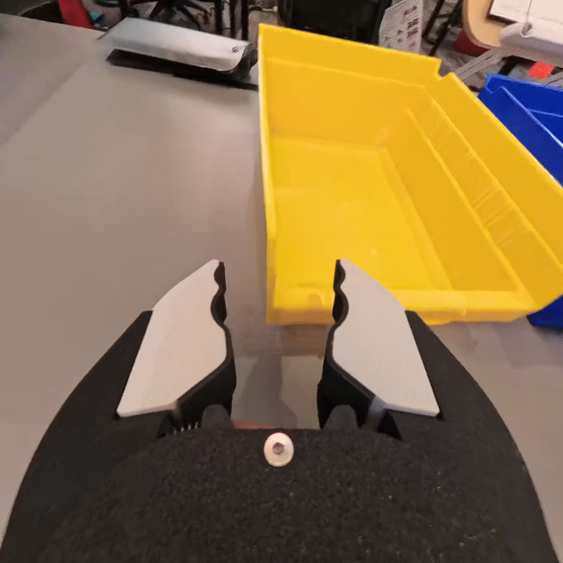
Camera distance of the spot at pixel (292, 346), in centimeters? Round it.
I'd estimate 19 cm.
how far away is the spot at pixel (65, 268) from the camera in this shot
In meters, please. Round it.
0.19 m, roughly.
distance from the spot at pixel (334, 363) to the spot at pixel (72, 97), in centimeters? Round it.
Roughly 44 cm in a straight line.
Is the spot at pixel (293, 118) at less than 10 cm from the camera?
No.
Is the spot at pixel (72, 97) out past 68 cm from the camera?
No.
